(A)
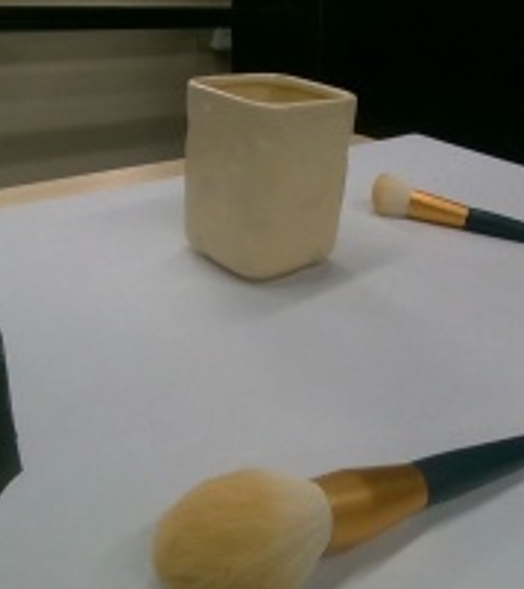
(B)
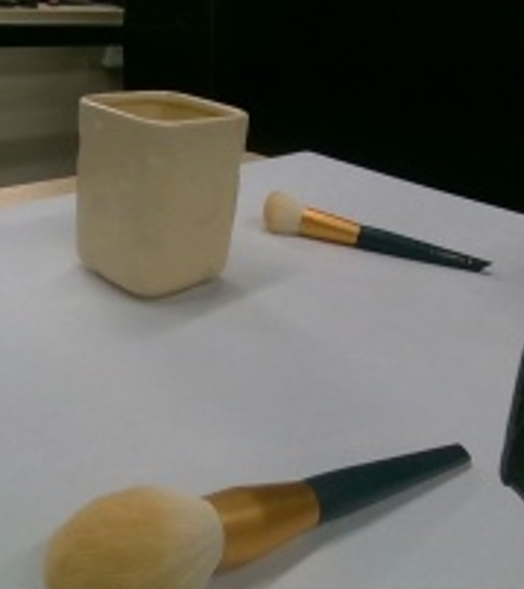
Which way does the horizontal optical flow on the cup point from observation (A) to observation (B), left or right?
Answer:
Left
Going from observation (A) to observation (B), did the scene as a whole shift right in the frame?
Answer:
No
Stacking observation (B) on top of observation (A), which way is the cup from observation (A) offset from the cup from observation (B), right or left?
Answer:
Right
